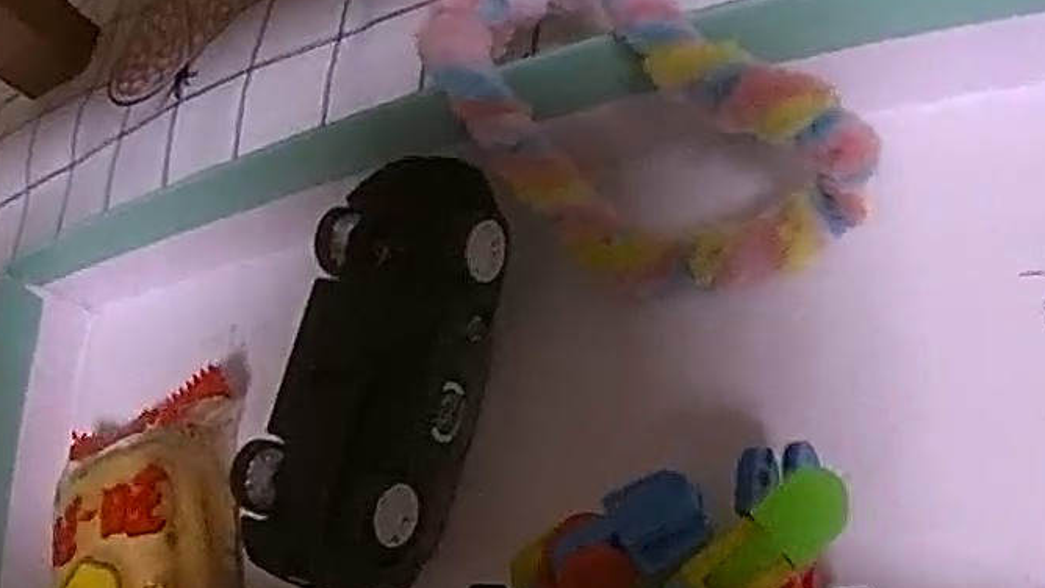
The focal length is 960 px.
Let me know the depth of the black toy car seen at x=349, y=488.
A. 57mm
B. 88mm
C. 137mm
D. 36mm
C. 137mm
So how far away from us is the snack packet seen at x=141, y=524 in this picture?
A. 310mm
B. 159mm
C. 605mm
B. 159mm
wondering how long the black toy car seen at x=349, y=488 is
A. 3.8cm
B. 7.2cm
B. 7.2cm
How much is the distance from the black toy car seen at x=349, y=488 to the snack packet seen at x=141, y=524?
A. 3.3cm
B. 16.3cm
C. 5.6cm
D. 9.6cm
C. 5.6cm
